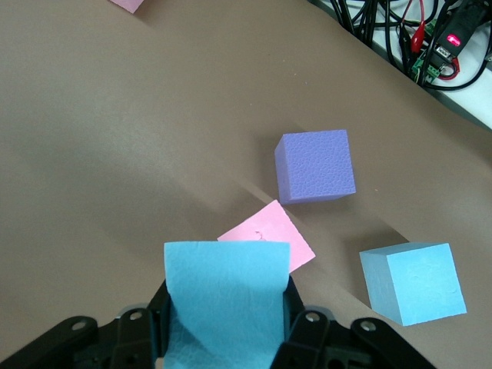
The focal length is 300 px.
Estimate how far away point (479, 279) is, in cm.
31.9
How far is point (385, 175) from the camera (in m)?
0.332
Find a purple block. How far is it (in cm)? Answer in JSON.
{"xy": [313, 163], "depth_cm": 26.9}
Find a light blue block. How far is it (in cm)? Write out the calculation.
Pixel: (412, 282)
Opposite edges: (368, 292), (455, 273)
Size in the image = sqrt((455 - 368)^2 + (292 - 273)^2) = 89 px
Physical size ≈ 8.1 cm
Depth = focal length * physical size / size in the image = 300 * 8.1 / 89 = 27.3 cm
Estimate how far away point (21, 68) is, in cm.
33.4
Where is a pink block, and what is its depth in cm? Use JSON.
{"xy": [270, 224], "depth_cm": 25.9}
